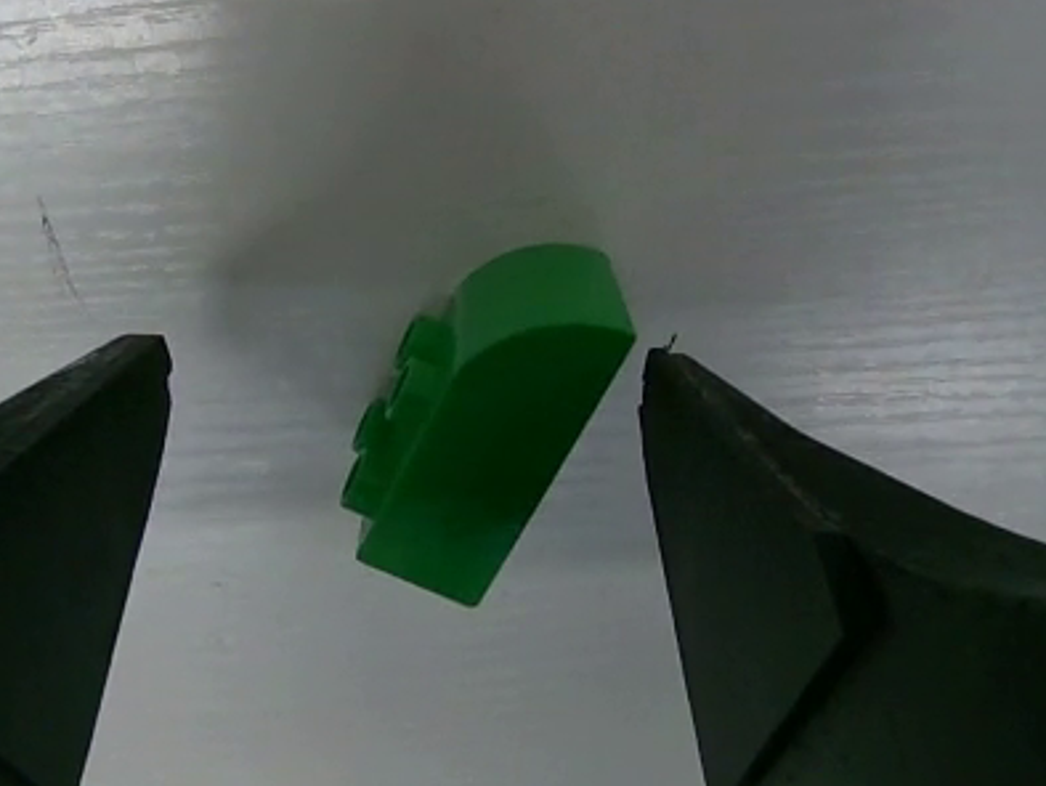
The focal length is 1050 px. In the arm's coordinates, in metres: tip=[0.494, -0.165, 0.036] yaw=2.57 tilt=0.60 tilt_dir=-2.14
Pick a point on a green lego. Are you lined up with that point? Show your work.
Green lego: at (495, 415)
Spot straight below the gripper: (398, 367)
Error right in the picture ≈ 0.013 m
Error up in the picture ≈ -0.002 m
Picture right, in the arm's axes = (cos(yaw), sin(yaw)) = (cos(2.57), sin(2.57)) = (-0.841, 0.541)
Picture up, in the arm's axes = (-sin(yaw), cos(yaw)) = (-0.541, -0.841)
Move = error right * picture right + error up * picture up = 0.013 * (-0.841, 0.541) + (-0.002) * (-0.541, -0.841) = (-0.010, 0.009) m
Target = tip + move = (0.494, -0.165) + (-0.010, 0.009) = (0.484, -0.156) m
Length of the move = sqrt((-0.010)^2 + 0.009^2) = 0.013 m
Lined up (within 0.02 m)? 0.013 < 0.02, so yes
